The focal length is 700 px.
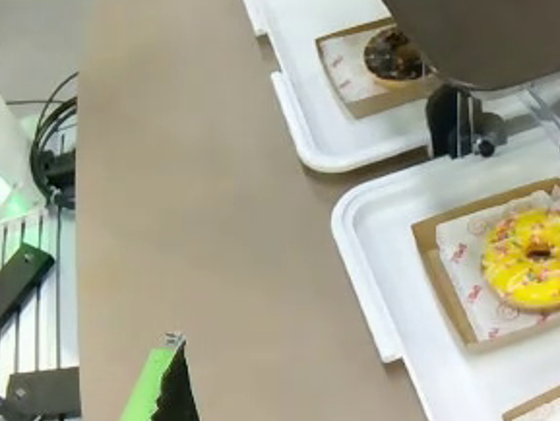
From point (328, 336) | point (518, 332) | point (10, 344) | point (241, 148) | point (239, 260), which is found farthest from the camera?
point (10, 344)

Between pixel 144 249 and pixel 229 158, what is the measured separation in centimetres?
13.8

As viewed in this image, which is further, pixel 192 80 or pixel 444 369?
pixel 192 80

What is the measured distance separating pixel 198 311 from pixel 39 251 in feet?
1.259

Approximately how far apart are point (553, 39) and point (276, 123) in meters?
0.392

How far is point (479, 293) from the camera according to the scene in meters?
0.558

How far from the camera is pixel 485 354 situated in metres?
0.522

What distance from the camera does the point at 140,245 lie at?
2.285 feet

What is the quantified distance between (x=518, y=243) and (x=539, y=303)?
5.6 cm

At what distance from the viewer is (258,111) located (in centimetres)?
78.9

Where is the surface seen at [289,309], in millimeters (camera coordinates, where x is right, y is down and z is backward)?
(8, 85, -603)

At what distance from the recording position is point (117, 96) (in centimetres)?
87.8

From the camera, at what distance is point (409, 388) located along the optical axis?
0.528 meters

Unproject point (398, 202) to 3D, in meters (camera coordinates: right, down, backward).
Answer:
(0.106, -0.007, -0.631)

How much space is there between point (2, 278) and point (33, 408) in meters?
0.215

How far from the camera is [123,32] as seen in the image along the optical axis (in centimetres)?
98.2

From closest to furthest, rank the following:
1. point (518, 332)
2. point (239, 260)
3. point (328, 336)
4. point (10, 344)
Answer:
point (518, 332) → point (328, 336) → point (239, 260) → point (10, 344)

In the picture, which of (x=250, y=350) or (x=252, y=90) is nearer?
(x=250, y=350)

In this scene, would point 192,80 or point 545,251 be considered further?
point 192,80

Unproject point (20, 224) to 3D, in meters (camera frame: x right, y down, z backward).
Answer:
(-0.374, 0.023, -0.972)

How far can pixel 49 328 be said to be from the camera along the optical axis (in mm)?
844

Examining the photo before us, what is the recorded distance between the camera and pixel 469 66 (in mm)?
419

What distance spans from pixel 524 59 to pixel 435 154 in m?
0.249
